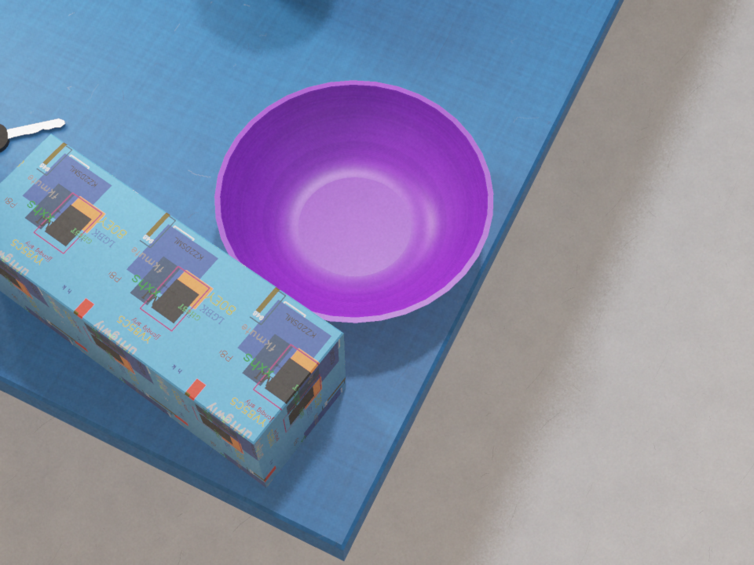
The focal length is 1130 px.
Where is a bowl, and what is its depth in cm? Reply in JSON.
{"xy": [355, 199], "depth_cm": 65.9}
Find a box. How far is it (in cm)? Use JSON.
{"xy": [166, 310], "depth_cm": 54.8}
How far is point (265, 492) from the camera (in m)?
0.587
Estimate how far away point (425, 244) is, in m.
0.645
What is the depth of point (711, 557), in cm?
127.5
